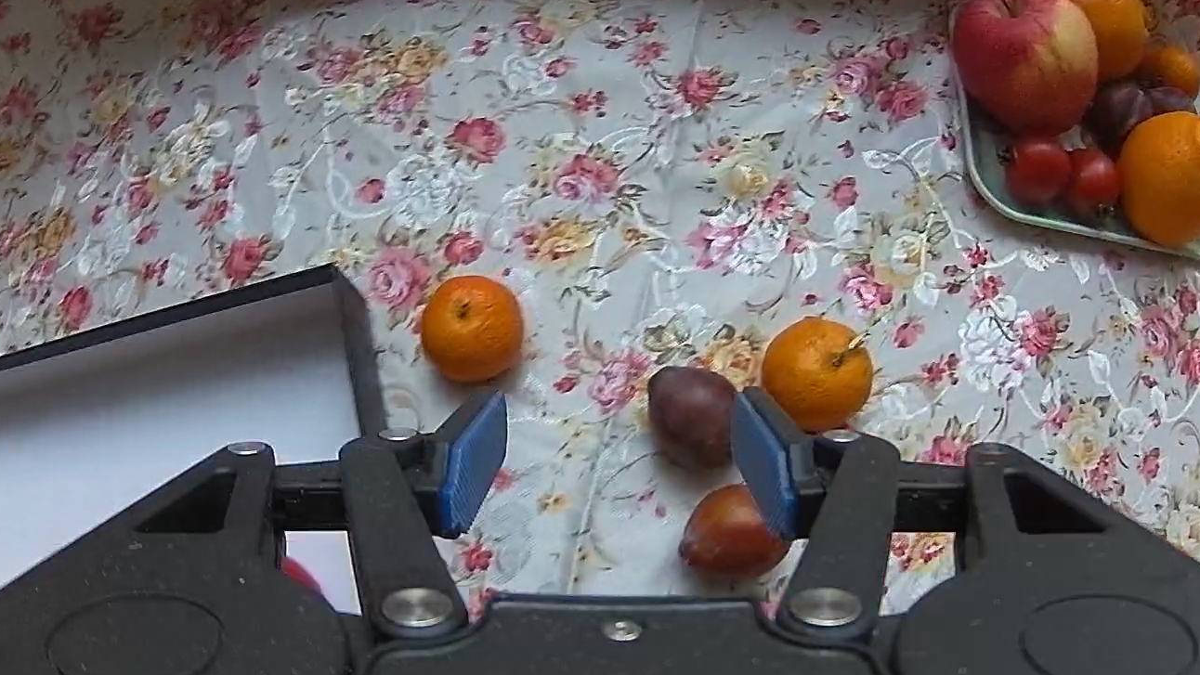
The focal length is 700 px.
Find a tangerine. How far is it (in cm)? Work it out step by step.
Location: (470, 321)
Opposite edges: (421, 329), (523, 329)
Span in pixels = 523 - 421 = 102 px
Real span ~ 3.9 cm
Depth = focal length * real span / span in pixels = 700 * 3.9 / 102 = 26.8 cm
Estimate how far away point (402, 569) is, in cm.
6.6
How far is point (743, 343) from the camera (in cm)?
27.9
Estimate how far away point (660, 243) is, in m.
0.298
